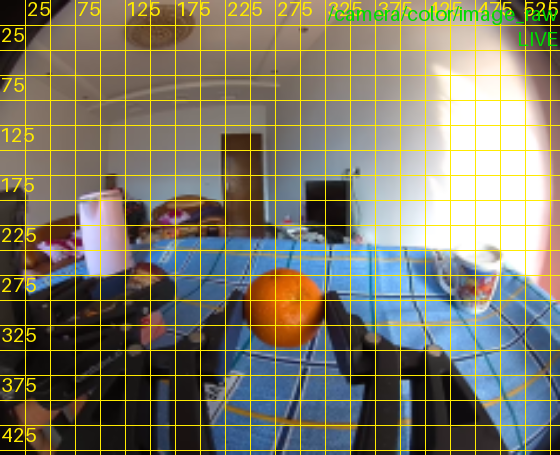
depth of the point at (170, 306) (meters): 0.314
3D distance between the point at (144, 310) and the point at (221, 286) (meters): 0.276
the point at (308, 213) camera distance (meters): 2.210
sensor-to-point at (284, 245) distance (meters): 0.449
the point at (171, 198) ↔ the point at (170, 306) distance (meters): 4.173
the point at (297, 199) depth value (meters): 2.935
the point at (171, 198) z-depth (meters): 3.830
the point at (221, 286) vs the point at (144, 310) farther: point at (221, 286)
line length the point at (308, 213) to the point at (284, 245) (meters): 1.805
